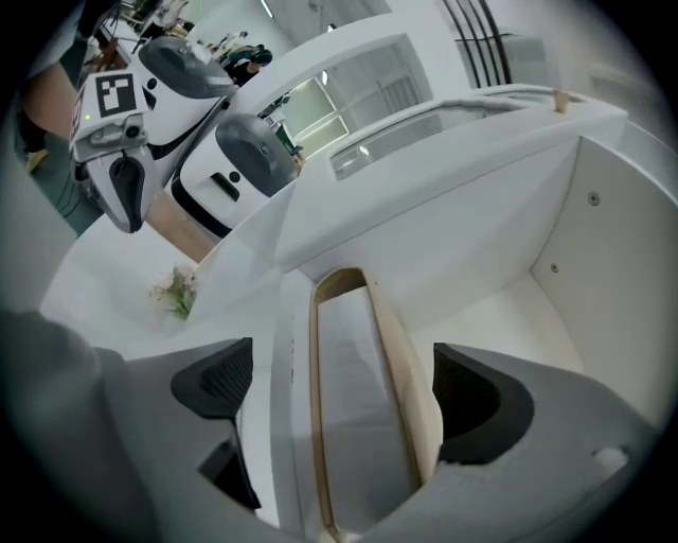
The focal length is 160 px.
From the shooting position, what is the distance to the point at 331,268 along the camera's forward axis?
0.12 meters

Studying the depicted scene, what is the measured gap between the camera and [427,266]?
0.13 meters

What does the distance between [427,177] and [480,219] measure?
0.06 metres

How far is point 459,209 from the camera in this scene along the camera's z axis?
0.09 m

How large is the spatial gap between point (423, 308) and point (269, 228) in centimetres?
37.0

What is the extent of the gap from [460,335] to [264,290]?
0.46 meters

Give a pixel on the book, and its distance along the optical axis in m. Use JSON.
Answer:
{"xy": [360, 317], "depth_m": 0.083}

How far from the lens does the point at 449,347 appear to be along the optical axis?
6.5cm

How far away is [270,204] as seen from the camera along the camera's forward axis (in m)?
0.33

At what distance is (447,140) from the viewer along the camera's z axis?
8.4 centimetres

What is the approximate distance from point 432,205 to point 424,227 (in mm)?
17

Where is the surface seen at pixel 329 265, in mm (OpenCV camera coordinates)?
(-7, -1, 116)

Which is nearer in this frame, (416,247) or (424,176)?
(424,176)

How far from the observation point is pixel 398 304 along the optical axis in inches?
6.82

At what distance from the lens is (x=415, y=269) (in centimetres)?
13.2

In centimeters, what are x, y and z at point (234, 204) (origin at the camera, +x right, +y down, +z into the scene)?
(-51.4, -31.1, 67.4)

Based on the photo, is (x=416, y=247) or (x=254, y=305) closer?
(x=416, y=247)

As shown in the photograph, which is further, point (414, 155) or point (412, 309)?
point (412, 309)
